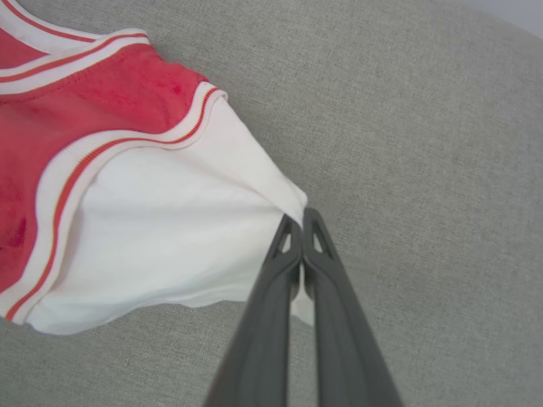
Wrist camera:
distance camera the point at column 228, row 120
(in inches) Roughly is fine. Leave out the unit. 7
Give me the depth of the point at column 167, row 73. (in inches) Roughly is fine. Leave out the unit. 7
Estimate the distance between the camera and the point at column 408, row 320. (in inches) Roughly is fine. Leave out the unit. 8
